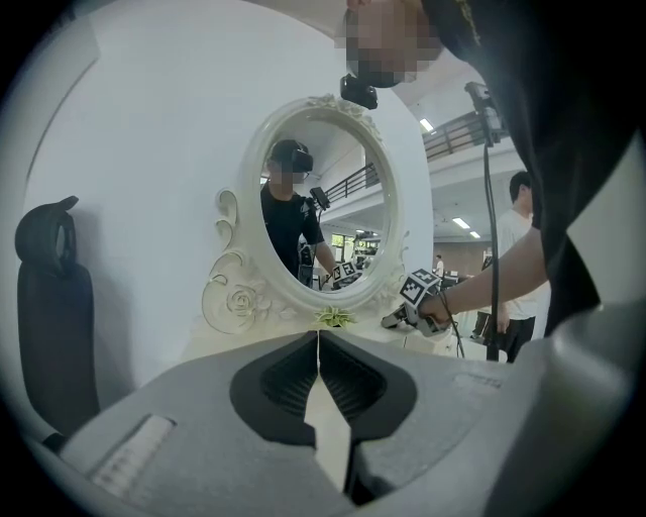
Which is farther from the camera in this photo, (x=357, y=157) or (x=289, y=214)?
(x=357, y=157)

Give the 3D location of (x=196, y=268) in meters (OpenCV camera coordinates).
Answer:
(-0.255, 0.022, 0.260)

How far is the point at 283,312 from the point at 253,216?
0.23 m

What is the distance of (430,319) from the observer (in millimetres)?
314

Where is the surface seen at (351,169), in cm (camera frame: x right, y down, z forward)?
(10.9, -31.7, 49.7)

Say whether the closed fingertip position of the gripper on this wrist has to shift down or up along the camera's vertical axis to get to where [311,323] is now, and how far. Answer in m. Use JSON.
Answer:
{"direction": "down", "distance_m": 0.120}

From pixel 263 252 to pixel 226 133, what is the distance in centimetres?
30.3

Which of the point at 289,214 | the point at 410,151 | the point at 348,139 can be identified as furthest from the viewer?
the point at 410,151

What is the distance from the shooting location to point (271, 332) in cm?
33.5

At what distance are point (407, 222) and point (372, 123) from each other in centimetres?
40.7

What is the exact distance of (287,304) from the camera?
347 millimetres

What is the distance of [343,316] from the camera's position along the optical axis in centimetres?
34.0

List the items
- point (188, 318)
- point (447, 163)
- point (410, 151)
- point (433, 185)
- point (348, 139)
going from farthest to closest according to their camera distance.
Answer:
point (433, 185) → point (447, 163) → point (410, 151) → point (348, 139) → point (188, 318)

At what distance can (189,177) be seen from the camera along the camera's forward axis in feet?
0.79

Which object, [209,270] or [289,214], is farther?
[289,214]

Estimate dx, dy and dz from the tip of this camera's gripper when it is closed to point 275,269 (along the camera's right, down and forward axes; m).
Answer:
(-0.110, -0.028, 0.217)

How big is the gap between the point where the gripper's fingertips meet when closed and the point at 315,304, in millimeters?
266

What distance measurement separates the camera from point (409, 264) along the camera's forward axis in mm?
582

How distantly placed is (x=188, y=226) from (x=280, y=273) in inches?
8.69

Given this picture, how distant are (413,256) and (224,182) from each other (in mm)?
707

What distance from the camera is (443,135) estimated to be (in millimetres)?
2096

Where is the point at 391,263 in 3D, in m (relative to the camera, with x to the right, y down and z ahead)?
(0.242, 0.020, 0.502)

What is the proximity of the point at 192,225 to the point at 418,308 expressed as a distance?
21.20 inches

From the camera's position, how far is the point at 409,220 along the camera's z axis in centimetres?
58.0

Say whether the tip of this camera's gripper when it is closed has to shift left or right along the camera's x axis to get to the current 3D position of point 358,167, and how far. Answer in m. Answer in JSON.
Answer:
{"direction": "right", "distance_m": 0.131}

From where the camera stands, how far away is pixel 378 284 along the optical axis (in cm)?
47.1

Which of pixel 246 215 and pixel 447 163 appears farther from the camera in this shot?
pixel 447 163
